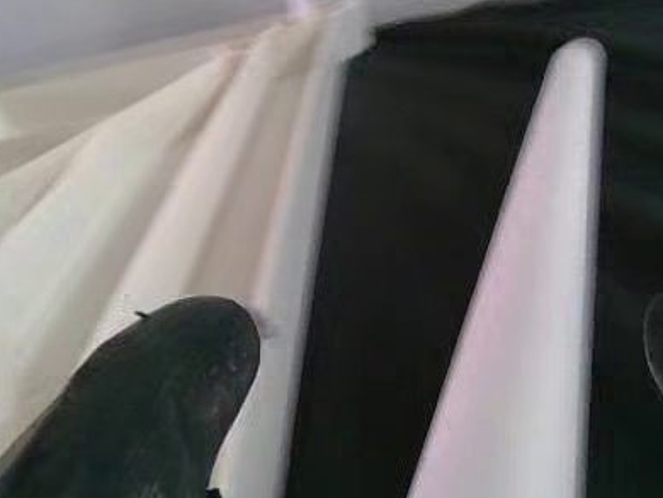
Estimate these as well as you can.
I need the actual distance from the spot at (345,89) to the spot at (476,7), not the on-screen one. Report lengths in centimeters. 12.6cm or so.
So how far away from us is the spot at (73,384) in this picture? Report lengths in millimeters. I'd estimate 84mm.
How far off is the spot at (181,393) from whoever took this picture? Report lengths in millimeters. Its depth is about 78mm.
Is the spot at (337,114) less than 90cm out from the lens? Yes.
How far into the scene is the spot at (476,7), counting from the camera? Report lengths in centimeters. I'd say 51.1cm.
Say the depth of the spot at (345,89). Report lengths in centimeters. The camera is 47.9cm from the spot at (345,89).
